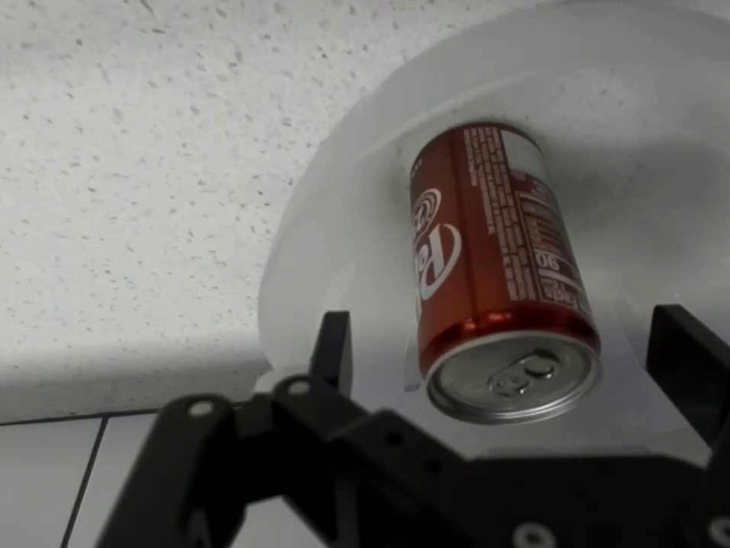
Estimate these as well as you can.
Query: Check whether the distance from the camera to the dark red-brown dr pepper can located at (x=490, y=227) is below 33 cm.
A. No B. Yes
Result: B
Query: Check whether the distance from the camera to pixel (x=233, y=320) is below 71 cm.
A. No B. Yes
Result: B
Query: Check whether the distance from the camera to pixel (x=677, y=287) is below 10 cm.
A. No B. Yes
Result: A
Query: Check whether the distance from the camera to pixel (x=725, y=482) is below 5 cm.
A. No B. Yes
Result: A
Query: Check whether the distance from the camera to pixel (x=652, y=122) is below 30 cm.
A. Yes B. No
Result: A
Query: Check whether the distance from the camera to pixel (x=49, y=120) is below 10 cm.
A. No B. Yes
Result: A
